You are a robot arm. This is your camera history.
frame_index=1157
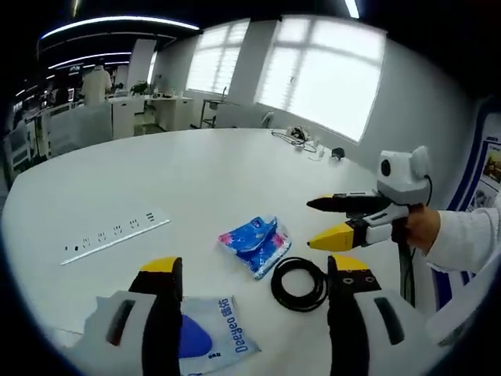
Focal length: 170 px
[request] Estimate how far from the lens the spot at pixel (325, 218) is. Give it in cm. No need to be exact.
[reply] 48 cm
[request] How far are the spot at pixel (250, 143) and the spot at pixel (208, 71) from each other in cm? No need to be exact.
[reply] 330 cm
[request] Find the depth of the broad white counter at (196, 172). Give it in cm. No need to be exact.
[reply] 51 cm
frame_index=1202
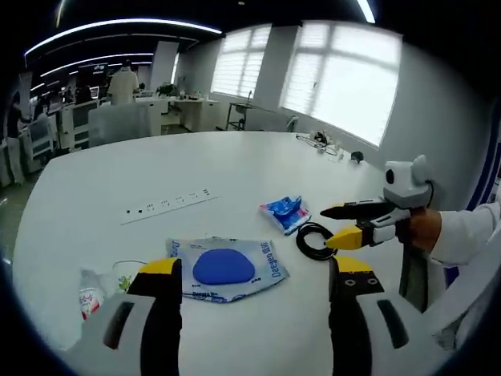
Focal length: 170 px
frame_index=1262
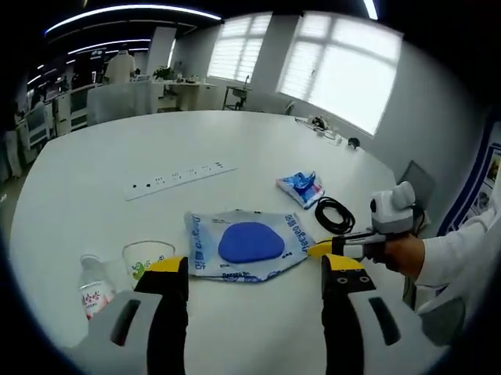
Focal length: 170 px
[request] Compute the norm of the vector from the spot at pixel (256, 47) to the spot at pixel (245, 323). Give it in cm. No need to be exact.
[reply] 375 cm
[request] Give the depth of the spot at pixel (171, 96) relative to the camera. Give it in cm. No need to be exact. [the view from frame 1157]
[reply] 253 cm
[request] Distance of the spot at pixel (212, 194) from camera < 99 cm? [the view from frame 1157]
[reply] Yep
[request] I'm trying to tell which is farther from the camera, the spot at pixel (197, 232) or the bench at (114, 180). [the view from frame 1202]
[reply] The bench at (114, 180)
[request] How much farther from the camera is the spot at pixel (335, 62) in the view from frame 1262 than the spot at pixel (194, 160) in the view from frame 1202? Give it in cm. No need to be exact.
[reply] 104 cm
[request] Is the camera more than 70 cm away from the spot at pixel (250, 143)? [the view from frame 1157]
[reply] Yep
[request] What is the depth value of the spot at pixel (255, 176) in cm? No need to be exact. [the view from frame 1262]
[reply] 44 cm
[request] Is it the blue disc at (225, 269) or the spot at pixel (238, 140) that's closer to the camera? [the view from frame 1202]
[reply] The blue disc at (225, 269)
